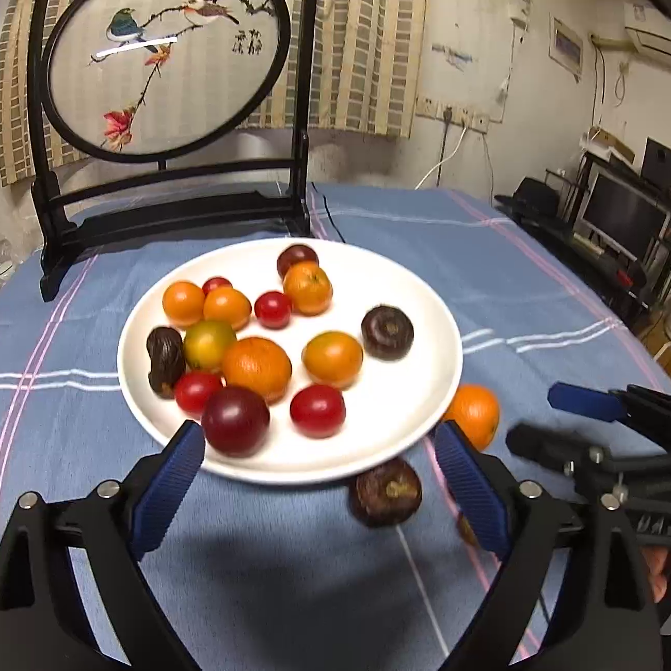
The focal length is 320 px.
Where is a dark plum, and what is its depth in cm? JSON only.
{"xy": [235, 421], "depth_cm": 15.2}
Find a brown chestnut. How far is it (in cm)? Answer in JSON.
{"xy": [386, 492], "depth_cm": 15.2}
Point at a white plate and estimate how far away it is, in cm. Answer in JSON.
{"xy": [406, 413], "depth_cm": 19.5}
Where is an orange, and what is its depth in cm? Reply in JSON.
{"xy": [474, 413], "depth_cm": 16.8}
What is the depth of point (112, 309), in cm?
26.8
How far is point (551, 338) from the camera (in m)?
0.285
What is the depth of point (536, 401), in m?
0.219
